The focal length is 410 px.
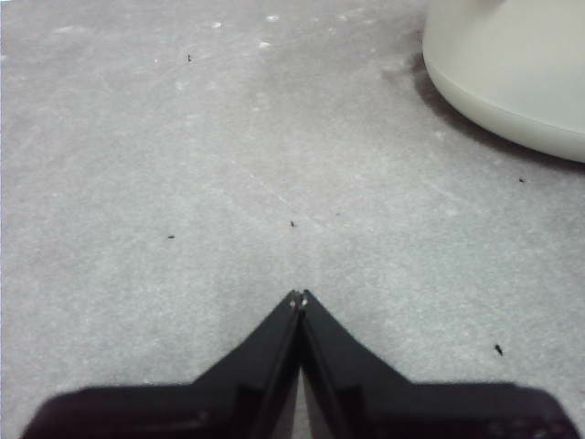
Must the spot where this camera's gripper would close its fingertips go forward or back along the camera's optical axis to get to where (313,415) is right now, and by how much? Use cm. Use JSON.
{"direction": "back", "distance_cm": 3.0}

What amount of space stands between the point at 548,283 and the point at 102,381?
0.708 feet

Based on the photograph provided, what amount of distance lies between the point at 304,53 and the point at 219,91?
100 millimetres

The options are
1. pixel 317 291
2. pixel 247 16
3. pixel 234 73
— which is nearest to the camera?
pixel 317 291

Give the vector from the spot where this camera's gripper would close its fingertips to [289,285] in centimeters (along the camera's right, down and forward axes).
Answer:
(-0.5, 0.7, 8.3)

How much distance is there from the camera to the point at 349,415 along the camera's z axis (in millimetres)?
65

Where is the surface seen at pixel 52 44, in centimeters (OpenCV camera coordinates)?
(-27.0, -19.2, 45.5)

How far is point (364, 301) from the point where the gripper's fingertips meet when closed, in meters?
0.08

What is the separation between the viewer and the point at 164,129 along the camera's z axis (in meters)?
0.32

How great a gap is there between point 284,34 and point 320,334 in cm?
40.6

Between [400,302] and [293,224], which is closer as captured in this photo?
[400,302]

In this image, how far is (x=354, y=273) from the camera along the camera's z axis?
0.717ft

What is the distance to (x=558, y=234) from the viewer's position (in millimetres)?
229

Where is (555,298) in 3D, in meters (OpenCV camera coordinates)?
(0.123, 0.038, 0.201)

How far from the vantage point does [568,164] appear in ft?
0.88

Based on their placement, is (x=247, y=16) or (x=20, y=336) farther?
(x=247, y=16)

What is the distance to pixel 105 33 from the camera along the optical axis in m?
0.47

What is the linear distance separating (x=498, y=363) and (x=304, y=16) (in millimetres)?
419

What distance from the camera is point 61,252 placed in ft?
0.79

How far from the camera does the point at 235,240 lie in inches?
9.45

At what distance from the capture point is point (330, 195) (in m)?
0.26

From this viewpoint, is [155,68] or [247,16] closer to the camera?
[155,68]

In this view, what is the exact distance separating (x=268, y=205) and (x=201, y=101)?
0.470ft

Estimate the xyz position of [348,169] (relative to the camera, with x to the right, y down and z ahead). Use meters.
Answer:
(0.033, -0.034, 0.278)

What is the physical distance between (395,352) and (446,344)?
0.02m

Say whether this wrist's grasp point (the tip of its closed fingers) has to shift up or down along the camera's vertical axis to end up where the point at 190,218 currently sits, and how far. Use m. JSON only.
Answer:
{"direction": "up", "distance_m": 0.028}

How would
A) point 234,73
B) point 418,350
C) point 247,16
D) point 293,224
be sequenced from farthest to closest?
point 247,16 > point 234,73 > point 293,224 > point 418,350
